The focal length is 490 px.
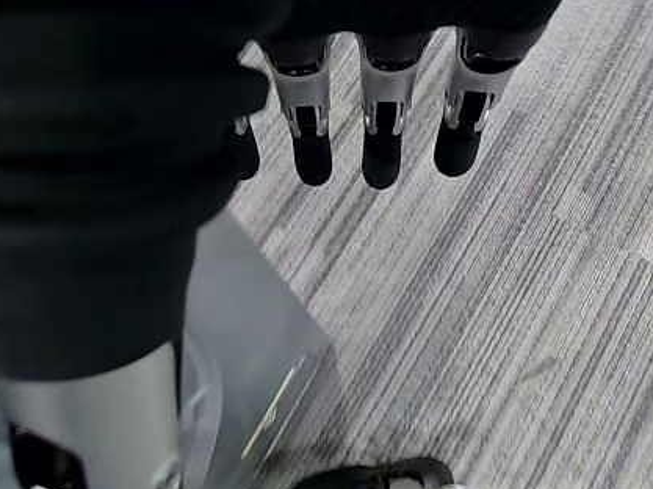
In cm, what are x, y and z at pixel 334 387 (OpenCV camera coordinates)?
(0.9, 17.0, 57.4)

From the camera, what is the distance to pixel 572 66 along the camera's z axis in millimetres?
667

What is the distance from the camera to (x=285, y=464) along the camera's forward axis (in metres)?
0.55

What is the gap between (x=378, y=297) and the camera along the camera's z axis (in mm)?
602

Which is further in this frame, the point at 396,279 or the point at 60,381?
the point at 396,279

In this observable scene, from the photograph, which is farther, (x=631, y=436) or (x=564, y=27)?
(x=564, y=27)

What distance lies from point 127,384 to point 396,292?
543 mm

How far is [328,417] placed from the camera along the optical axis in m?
0.56

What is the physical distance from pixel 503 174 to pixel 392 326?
24.1cm

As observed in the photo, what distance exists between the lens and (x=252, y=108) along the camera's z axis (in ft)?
0.21

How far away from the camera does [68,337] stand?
64 mm

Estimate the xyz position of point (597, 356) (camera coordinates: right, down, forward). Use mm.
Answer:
(310, 128, 549)

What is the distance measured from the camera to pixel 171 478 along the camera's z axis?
0.09m

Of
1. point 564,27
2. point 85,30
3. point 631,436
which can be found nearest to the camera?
point 85,30

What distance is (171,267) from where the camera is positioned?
6.7 centimetres

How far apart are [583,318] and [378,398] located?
0.845ft

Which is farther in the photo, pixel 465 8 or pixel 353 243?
pixel 353 243

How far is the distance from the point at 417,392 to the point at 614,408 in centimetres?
21.9

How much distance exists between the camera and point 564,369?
54.9cm

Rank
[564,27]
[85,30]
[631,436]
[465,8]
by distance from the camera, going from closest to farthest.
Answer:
[85,30], [465,8], [631,436], [564,27]

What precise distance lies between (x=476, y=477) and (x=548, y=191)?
35.4 cm

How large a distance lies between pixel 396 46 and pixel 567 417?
530mm

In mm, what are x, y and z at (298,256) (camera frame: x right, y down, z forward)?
(-37, 15, 633)
